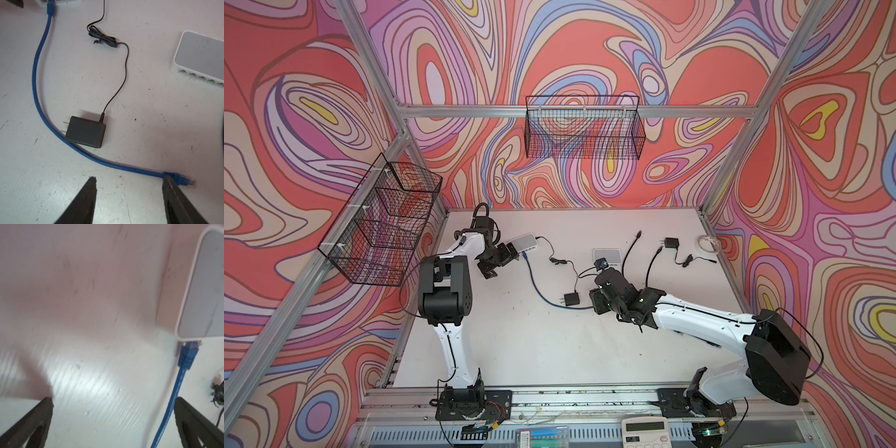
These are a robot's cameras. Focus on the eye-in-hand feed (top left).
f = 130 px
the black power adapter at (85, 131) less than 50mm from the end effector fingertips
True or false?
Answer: false
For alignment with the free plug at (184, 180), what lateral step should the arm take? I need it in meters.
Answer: right by 0.082m
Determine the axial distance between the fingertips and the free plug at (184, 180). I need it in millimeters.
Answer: 53mm
